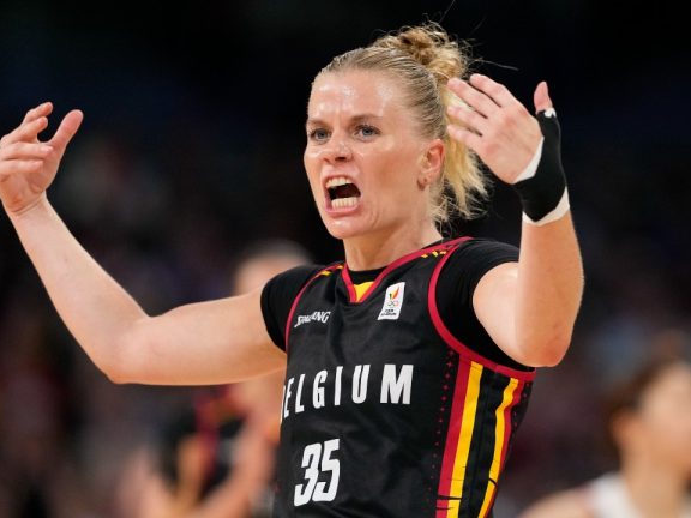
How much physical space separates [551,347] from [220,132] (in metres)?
17.1

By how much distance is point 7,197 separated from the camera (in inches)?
311

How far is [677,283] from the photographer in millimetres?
20939

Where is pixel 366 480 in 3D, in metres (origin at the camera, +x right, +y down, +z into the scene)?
(0.05, 0.49, 6.46)

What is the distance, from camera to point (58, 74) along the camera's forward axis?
21470mm

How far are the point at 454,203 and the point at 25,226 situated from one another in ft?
3.85

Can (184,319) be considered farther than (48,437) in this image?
No

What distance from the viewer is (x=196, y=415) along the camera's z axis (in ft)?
44.1

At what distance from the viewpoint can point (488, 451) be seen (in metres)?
6.64

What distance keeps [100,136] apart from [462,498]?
14.4 meters

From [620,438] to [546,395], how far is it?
22.9ft

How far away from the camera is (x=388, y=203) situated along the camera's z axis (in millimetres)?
6981

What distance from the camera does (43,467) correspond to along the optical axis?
1782 centimetres

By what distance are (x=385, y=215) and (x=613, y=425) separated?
17.9ft

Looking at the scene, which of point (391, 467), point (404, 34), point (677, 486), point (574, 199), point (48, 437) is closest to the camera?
point (391, 467)

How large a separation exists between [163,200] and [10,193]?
42.0 feet

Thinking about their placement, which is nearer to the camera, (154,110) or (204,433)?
(204,433)

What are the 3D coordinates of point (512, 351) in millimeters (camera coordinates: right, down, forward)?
(346, 192, 6046)

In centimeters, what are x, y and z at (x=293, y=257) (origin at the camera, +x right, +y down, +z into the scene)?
(-24, -1, 1345)

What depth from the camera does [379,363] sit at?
6575 millimetres

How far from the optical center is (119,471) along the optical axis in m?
18.5

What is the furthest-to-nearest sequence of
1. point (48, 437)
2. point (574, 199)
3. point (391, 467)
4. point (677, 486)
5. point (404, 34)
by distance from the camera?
1. point (574, 199)
2. point (48, 437)
3. point (677, 486)
4. point (404, 34)
5. point (391, 467)

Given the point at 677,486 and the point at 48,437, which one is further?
the point at 48,437
